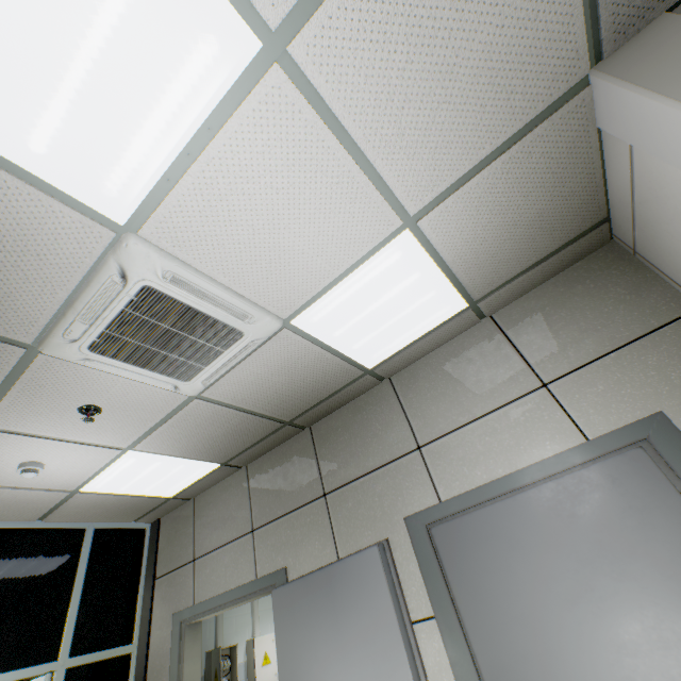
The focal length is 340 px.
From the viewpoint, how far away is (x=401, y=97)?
141 centimetres

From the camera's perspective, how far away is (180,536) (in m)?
4.11

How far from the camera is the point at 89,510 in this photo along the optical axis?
3.80m

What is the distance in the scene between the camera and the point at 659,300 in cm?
209

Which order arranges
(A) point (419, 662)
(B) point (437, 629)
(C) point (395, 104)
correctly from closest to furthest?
(C) point (395, 104), (A) point (419, 662), (B) point (437, 629)

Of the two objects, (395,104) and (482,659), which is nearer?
(395,104)

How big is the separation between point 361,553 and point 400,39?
9.15 feet

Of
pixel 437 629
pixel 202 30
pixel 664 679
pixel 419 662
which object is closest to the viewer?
pixel 202 30

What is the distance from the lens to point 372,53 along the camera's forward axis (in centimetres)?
127

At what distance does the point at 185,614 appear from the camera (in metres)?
3.52

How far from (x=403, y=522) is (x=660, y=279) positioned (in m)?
2.35

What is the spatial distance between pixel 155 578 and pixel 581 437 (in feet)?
15.7

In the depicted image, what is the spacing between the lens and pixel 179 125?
1303mm

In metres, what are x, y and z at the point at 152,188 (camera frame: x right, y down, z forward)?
(-0.81, -0.65, 1.46)

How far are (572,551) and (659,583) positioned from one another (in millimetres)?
348

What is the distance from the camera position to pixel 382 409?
9.94 ft

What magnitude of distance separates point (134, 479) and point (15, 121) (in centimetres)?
331

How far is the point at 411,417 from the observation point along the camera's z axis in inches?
111

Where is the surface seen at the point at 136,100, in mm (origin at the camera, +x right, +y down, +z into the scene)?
(-729, -859, 1219)

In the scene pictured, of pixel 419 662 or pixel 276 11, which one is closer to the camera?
pixel 276 11

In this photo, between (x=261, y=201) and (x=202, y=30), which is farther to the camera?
(x=261, y=201)

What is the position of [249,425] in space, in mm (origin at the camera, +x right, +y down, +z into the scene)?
(-849, 789, 3178)

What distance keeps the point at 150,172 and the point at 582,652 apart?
3.04 metres
